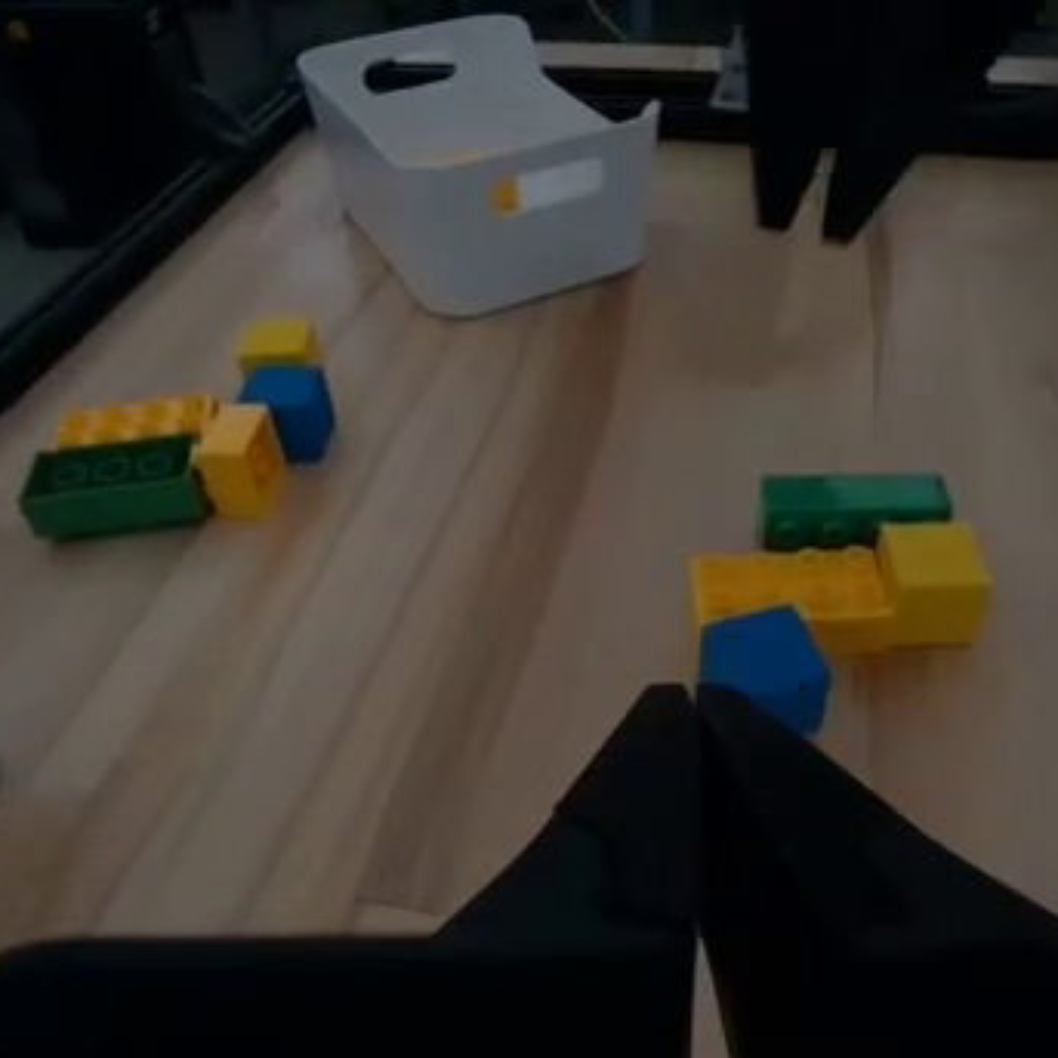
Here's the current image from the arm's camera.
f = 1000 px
Tell me the distance between the camera and the long green block located at (112, 488).
Roughly 37.4 centimetres.
real length of the long green block located at (112, 488)?
Probably 6.6 centimetres.
Can you tell how far the long green plastic brick located at (825, 510) is from the camera?
Roughly 34.0 centimetres from the viewpoint.
